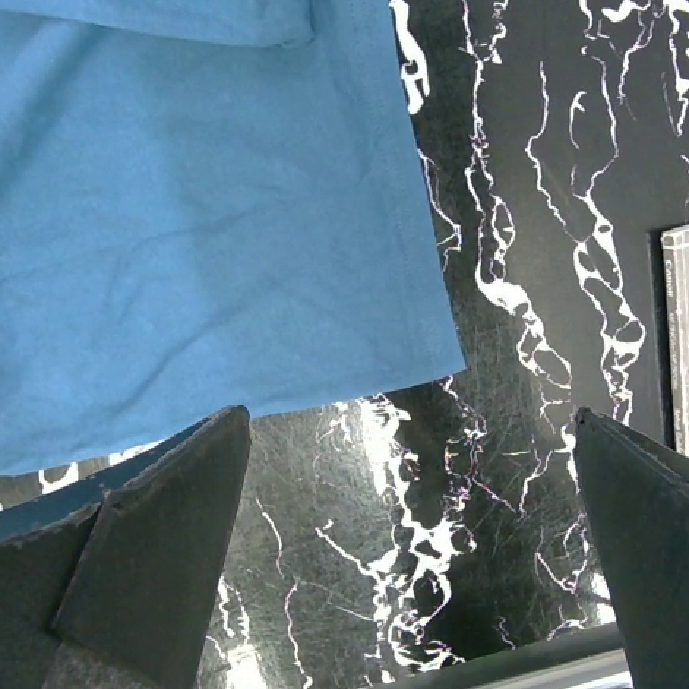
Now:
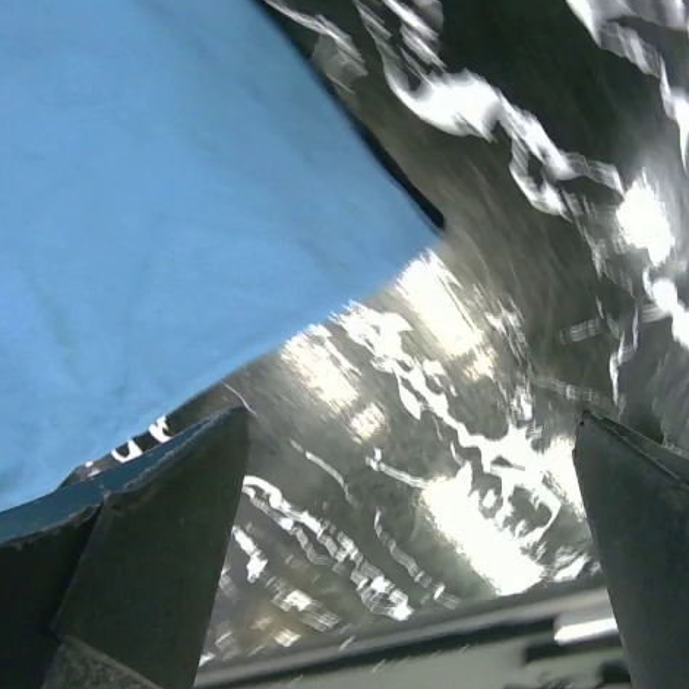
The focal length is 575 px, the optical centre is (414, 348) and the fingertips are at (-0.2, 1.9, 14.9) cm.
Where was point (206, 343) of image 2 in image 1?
[241, 388]
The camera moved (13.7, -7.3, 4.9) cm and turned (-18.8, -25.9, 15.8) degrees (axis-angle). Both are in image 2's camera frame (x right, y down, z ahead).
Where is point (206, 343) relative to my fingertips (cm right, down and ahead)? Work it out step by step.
In image 1: (241, 388)
Lens distortion: small
With the camera's turn undone = (241, 388) rotated by (18.8, 25.9, -15.8) degrees = (495, 206)
Shift in x = 495 - 206 = 289 px
Pixels from centre = 495 - 414 = 81 px
Depth = (focal length * move right - pixels from centre * move ahead) / shift = (575 * 13.7 - 81 * 4.9) / 289 = (7877.5 - 396.9) / 289 = 7480.6 / 289 = 25.9 cm
Right of the camera = (x - centre x) * depth / focal length = (206 - 414) * 25.9 / 575 = -9.4 cm
Down from the camera = (y - centre y) * depth / focal length = (343 - 348) * 25.9 / 575 = -0.2 cm
From the fingertips = (right, down, depth) - fingertips = (-9.4, -0.2, 25.9) - (-0.2, 1.9, 14.9) = (-9.2, -2.1, 11.0) cm
If I closed now, would that point be between the fingertips? no
